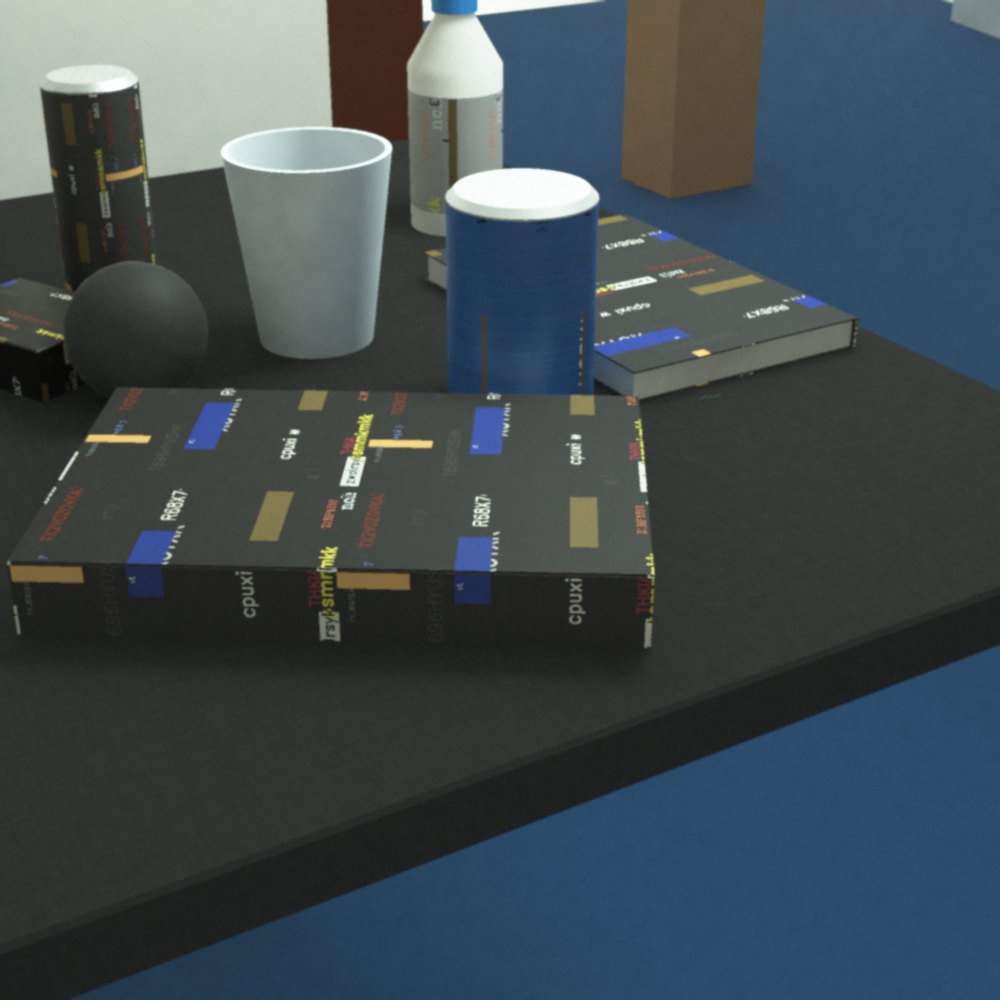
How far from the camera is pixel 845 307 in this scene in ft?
10.747

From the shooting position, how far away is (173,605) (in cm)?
61.9

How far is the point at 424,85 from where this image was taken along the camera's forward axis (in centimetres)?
102.6

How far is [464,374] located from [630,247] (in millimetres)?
234

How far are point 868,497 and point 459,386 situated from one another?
0.682 feet

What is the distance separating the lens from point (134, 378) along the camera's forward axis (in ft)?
2.589

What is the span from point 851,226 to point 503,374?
10.252ft

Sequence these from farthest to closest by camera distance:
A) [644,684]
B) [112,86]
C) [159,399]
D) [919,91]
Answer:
[919,91], [112,86], [159,399], [644,684]

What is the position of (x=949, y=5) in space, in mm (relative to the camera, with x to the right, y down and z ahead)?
(1716, -1888, 6190)

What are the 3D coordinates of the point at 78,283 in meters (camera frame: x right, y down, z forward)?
(-0.239, -0.123, 0.921)

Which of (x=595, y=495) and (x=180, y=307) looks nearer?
(x=595, y=495)

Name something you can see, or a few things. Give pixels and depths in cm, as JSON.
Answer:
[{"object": "can", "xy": [521, 283], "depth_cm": 76.4}, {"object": "cup", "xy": [311, 234], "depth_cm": 83.6}]

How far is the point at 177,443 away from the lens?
0.707 metres

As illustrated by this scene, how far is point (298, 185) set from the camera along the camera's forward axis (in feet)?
2.691

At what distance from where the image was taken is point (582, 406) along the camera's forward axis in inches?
29.24

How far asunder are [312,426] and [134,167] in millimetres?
262

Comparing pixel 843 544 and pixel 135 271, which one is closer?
pixel 843 544

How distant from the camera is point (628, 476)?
679 millimetres
